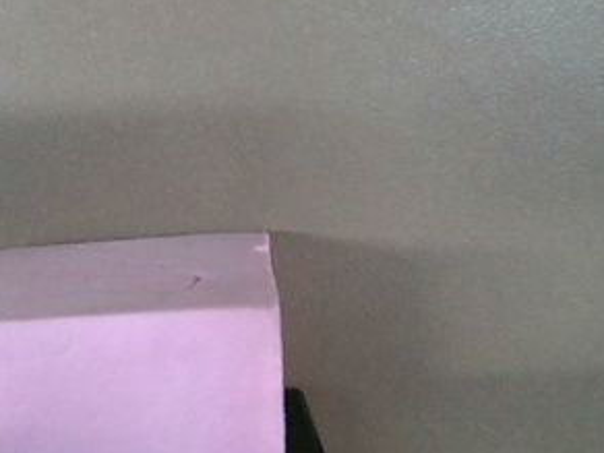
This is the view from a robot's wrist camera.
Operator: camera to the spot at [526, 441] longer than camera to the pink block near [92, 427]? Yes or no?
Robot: Yes.
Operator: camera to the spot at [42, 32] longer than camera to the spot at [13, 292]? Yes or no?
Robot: Yes.
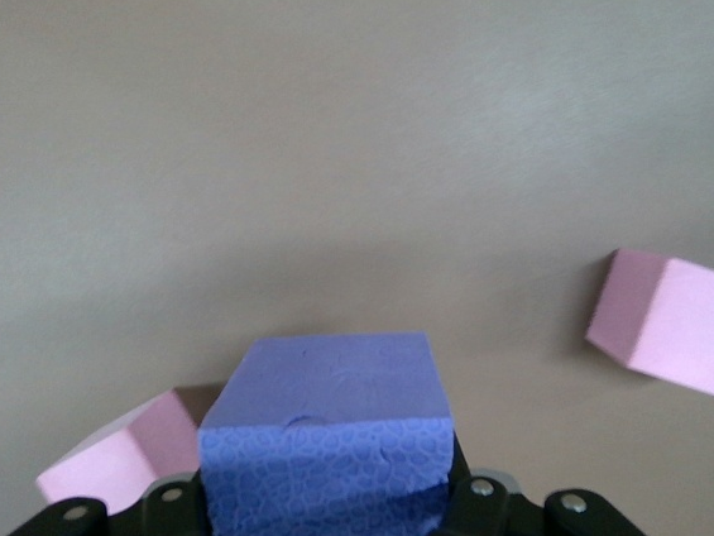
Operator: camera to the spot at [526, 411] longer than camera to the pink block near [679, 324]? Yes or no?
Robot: Yes.
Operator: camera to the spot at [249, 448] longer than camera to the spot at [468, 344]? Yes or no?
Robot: No.
